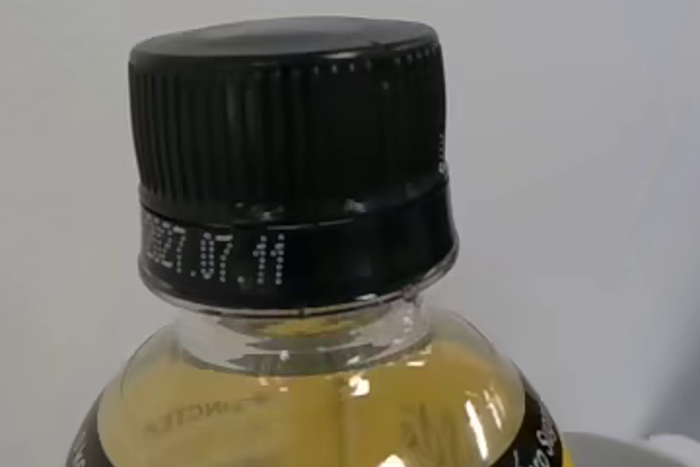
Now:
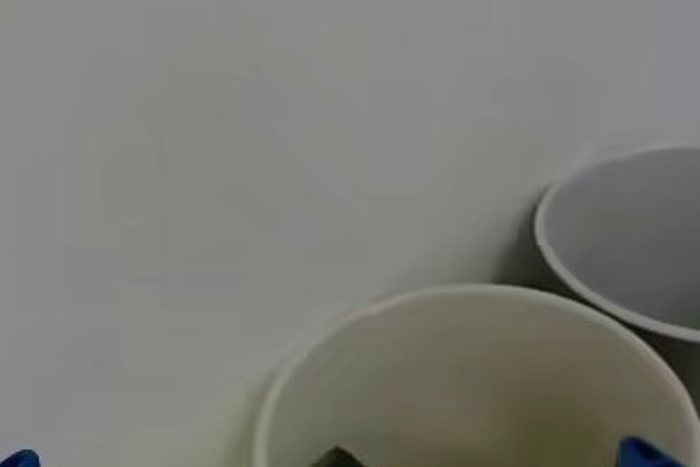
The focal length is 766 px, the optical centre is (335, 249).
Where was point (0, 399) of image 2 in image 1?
out of view
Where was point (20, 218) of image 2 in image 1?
out of view
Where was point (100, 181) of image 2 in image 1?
out of view
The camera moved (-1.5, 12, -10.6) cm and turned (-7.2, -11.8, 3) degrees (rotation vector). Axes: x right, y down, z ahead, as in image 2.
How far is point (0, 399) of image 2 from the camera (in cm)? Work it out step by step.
Match in image 1: out of view, so can't triangulate
Estimated depth ≈ 31.3 cm
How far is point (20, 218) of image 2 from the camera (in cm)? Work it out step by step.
Match in image 1: out of view, so can't triangulate
Estimated depth ≈ 30.0 cm
